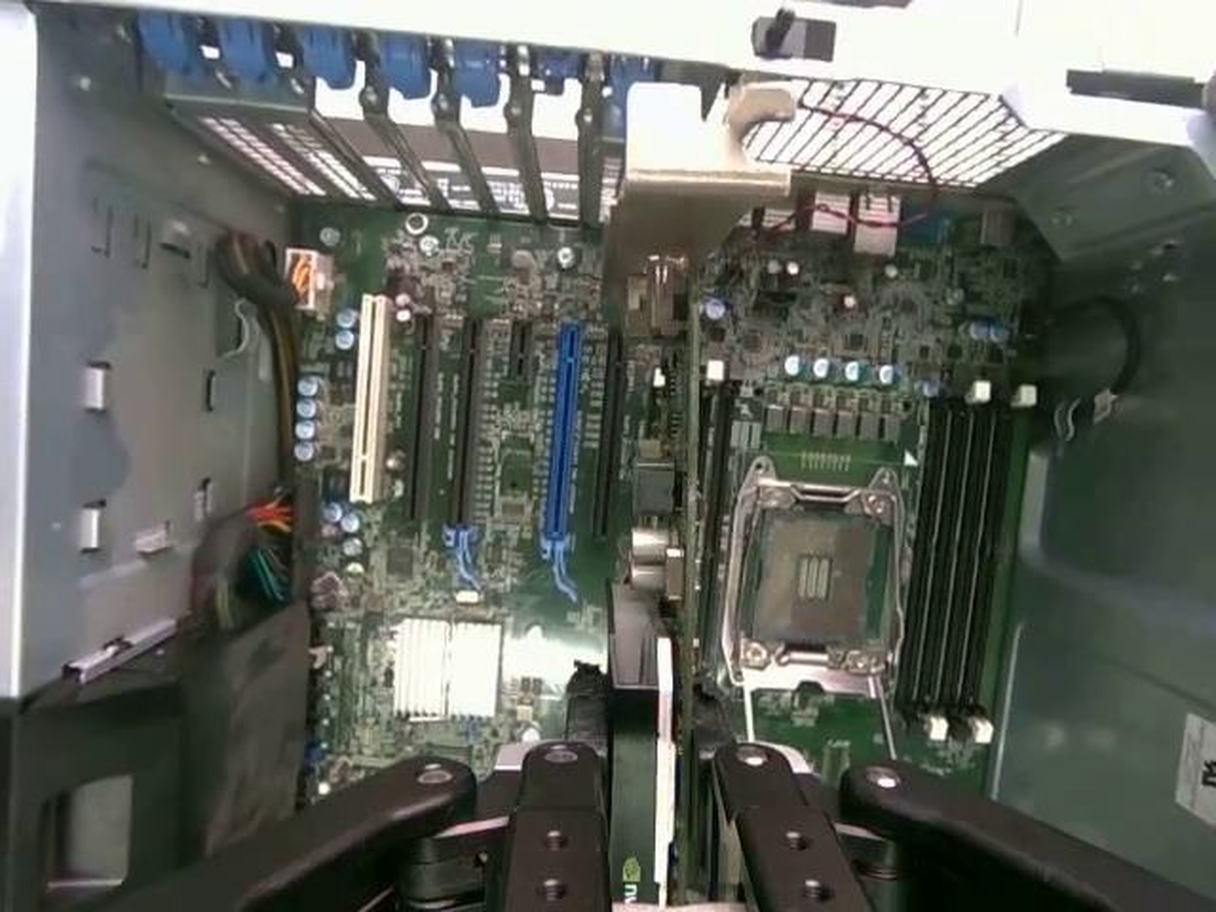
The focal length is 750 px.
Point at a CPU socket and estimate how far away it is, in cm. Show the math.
Location: (808, 618)
Opposite edges: (805, 683), (820, 486)
Size in the image = √((820 - 805)² + (683 - 486)²) = 198 px
True size ≈ 8.7 cm
Distance from the camera = focal length × true size / size in the image = 750 × 8.7 / 198 = 33.0 cm
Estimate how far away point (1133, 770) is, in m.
0.255
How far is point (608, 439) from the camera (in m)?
0.322
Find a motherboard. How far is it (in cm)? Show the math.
Location: (496, 422)
Opposite edges: (317, 501), (1005, 507)
Size in the image = √((1005 - 317)² + (507 - 501)²) = 688 px
True size ≈ 30.1 cm
Distance from the camera = focal length × true size / size in the image = 750 × 30.1 / 688 = 32.8 cm
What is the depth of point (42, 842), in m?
0.191
